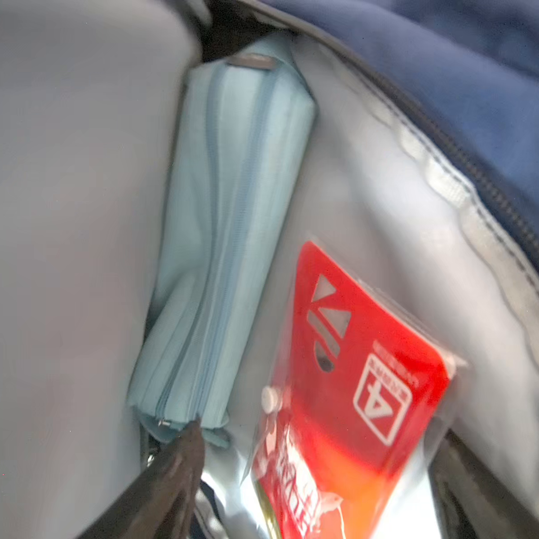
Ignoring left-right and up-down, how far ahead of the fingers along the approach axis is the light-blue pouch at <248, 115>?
Approx. 0.075 meters.
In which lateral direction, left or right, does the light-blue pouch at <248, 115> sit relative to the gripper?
Left.
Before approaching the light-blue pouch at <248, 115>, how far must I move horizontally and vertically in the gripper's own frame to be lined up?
Left 0.025 meters, up 0.083 meters.
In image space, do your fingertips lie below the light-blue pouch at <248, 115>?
Yes.
